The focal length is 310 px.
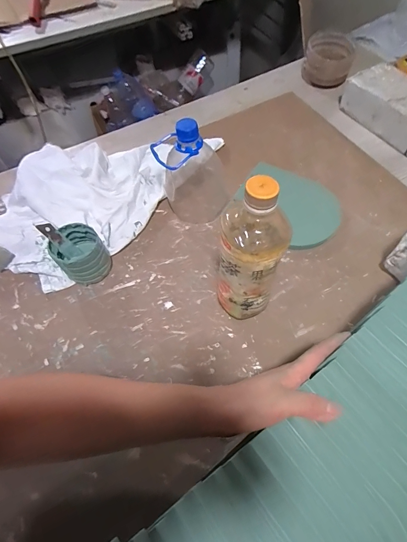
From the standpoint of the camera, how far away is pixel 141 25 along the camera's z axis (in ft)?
4.808

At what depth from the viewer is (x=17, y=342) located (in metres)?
0.435

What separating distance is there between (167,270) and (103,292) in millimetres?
99

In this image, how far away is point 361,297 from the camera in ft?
1.387

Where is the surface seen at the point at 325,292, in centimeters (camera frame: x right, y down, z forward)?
(18.0, 3.3, 43.6)

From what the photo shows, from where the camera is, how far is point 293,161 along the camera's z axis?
23.35 inches

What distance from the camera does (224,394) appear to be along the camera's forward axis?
25.9 cm

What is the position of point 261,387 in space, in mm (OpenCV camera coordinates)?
(51, 102, 253)

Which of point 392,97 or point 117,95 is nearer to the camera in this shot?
point 392,97

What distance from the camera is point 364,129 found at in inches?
24.95

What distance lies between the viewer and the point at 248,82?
72.7 cm

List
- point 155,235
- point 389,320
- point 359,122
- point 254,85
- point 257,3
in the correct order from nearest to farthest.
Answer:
point 389,320, point 155,235, point 359,122, point 254,85, point 257,3

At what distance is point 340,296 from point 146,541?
0.364m

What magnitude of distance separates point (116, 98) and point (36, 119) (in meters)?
0.362

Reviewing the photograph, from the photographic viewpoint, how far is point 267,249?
29.2 centimetres

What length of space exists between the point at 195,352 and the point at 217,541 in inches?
8.34

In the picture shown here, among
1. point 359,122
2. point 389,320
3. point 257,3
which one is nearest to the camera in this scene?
point 389,320

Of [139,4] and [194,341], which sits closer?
[194,341]

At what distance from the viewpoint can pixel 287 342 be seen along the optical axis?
15.67 inches

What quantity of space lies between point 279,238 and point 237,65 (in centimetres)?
146.3

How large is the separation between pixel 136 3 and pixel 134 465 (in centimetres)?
127.2

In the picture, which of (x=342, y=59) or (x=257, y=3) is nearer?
(x=342, y=59)

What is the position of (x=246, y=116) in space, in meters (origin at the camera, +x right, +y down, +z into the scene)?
(0.093, -0.308, 0.659)
